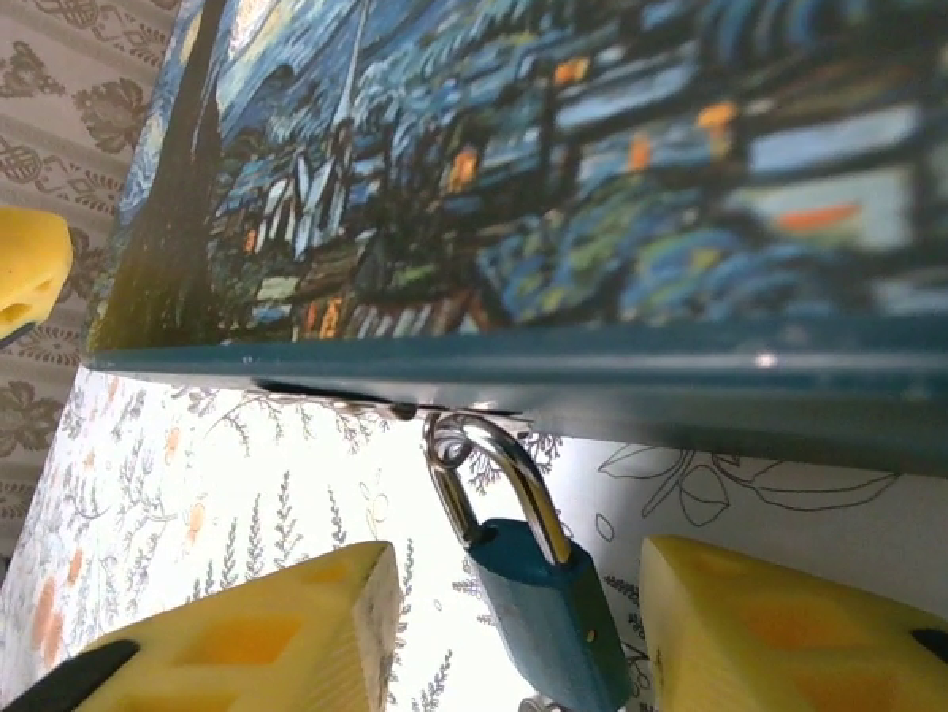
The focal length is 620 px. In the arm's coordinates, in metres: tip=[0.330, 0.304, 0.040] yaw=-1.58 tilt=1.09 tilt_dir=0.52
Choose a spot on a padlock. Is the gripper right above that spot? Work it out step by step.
Padlock: pixel (541, 584)
Where the gripper would land: (519, 566)
Error right in the picture ~ 0.011 m
Error up in the picture ~ -0.004 m
Picture right, in the arm's axes = (cos(yaw), sin(yaw)) = (cos(-1.58), sin(-1.58)) = (-0.009, -1.000)
Picture up, in the arm's axes = (-sin(yaw), cos(yaw)) = (1.000, -0.009)
Move = error right * picture right + error up * picture up = 0.011 * (-0.009, -1.000) + (-0.004) * (1.000, -0.009) = (-0.004, -0.011) m
Target = tip + move = (0.330, 0.304) + (-0.004, -0.011) = (0.326, 0.293) m
Length of the move = sqrt((-0.004)**2 + (-0.011)**2) = 0.012 m
Lined up (within 0.02 m)? 0.012 < 0.02, so yes
